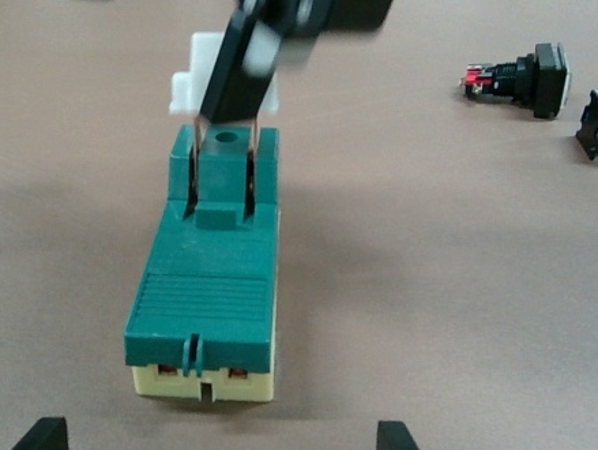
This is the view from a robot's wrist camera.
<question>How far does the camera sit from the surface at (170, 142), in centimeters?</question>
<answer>30.4 cm</answer>
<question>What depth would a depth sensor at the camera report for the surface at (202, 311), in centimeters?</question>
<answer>15.7 cm</answer>
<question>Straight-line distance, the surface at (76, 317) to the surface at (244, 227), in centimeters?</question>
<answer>7.1 cm</answer>
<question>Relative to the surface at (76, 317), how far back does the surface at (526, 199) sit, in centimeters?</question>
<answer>8.6 cm</answer>
